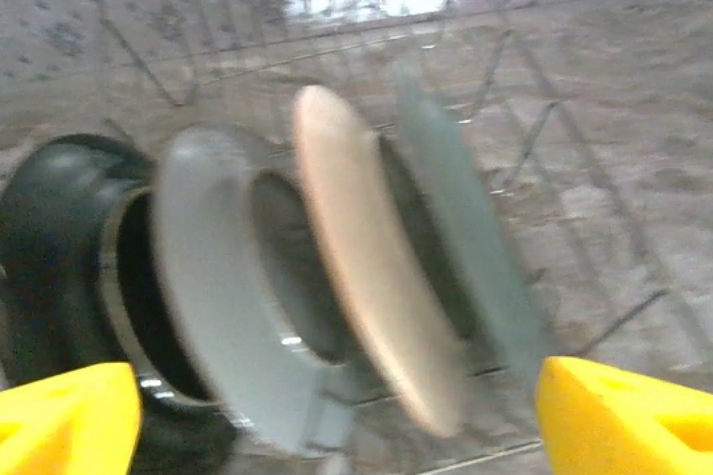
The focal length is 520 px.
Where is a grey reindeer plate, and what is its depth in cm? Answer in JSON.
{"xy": [258, 320], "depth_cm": 25.6}
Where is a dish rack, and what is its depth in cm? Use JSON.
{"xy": [329, 4], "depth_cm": 57.2}
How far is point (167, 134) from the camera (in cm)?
53.0
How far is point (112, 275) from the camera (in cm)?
25.6
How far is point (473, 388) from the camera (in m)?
0.375
